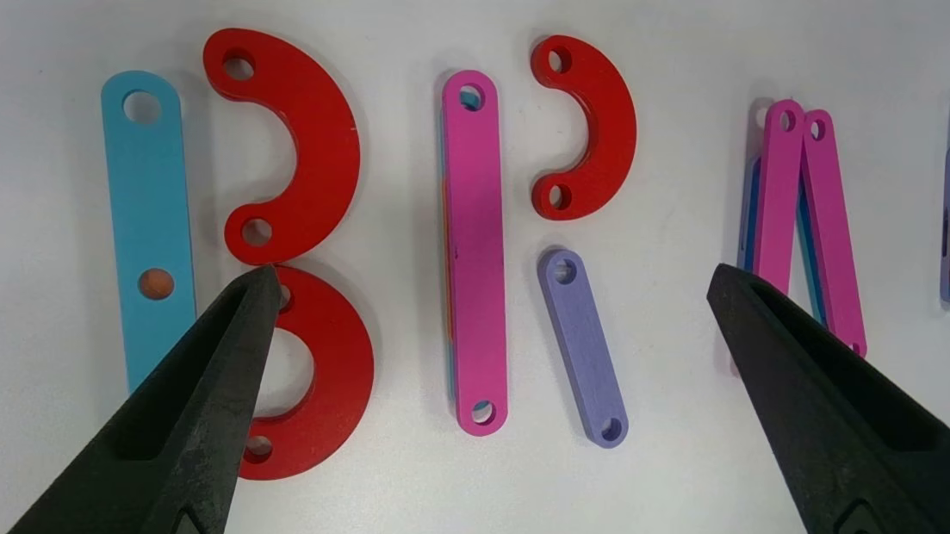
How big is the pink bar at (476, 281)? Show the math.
Actual size ≈ 13.2 cm
Endpoints: (467, 70), (483, 435)
Size in the image = √((483 - 467)² + (435 - 70)²) = 365 px
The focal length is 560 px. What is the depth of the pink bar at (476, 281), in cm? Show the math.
Distance from the camera = focal length · actual size / size in the image = 560 · 13.2 / 365 = 20.3 cm
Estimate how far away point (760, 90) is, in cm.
25.1
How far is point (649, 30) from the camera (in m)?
0.227
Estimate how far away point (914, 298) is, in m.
0.305
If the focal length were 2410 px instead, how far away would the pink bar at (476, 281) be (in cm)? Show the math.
Distance from the camera = focal length · actual size / size in the image = 2410 · 13.2 / 365 = 87.2 cm
